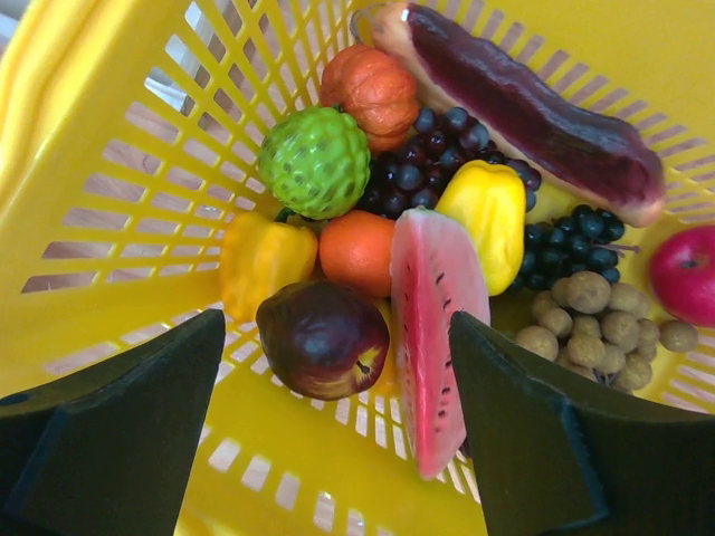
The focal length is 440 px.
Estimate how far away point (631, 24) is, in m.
0.23
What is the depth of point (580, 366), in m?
0.27
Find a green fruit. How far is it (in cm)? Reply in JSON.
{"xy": [314, 159], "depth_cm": 27.3}
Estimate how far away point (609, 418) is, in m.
0.06
